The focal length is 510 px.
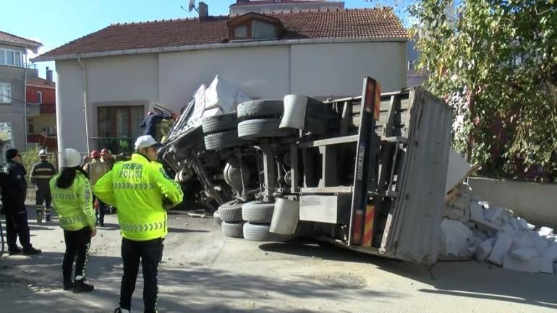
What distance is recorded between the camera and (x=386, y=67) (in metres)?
15.4

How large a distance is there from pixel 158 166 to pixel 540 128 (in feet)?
24.6

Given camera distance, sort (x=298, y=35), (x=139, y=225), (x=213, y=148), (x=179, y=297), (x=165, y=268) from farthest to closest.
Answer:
(x=298, y=35) → (x=213, y=148) → (x=165, y=268) → (x=179, y=297) → (x=139, y=225)

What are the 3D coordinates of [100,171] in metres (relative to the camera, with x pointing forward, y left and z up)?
(10.14, 3.57, -0.30)

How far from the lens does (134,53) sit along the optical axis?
1661cm

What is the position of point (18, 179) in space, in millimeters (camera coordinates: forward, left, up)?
(7344, 3774, -336)

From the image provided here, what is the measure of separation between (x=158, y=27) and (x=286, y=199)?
46.9ft

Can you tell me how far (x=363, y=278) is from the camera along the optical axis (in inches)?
233

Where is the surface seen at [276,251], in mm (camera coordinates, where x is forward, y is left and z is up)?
(7324, 26, -1372)

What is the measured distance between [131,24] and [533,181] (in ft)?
52.8

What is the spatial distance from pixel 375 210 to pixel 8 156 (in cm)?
546

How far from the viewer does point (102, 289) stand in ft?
17.9

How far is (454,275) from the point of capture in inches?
247

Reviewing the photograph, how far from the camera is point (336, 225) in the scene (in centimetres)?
654

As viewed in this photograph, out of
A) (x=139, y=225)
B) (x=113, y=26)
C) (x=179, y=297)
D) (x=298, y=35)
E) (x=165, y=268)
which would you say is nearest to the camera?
(x=139, y=225)

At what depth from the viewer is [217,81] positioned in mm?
12312

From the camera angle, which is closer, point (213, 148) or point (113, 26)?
point (213, 148)

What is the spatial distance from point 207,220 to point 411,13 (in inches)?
233

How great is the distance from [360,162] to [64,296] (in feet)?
11.3

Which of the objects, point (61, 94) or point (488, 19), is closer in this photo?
point (488, 19)

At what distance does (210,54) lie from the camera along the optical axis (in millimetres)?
16172

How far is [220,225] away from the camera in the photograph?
9.23m

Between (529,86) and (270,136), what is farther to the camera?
(529,86)
